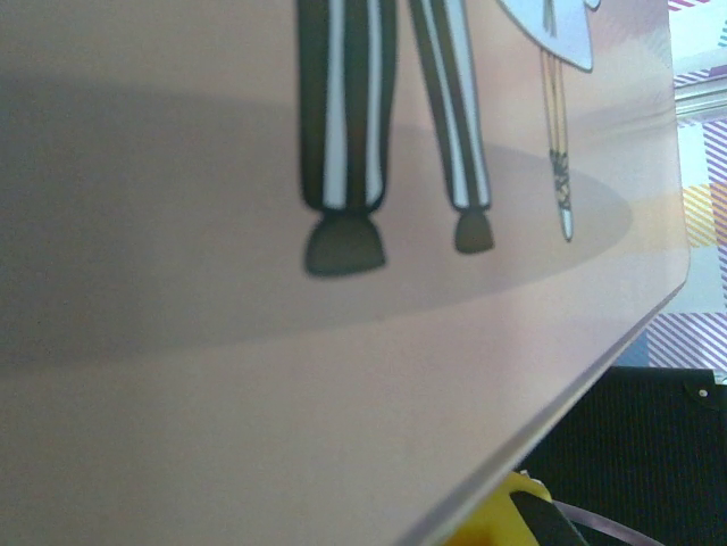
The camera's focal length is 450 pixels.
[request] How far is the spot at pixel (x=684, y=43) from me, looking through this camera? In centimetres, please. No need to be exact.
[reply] ~54 centimetres
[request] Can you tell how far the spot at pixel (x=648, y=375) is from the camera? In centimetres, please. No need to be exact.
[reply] ~44 centimetres
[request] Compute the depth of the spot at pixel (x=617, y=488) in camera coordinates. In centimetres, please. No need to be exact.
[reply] ~43 centimetres
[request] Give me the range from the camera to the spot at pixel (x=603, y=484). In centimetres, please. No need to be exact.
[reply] ~44 centimetres
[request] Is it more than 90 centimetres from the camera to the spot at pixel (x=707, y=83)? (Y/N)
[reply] N
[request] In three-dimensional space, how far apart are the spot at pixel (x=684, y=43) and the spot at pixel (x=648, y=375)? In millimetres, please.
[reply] ~410 millimetres
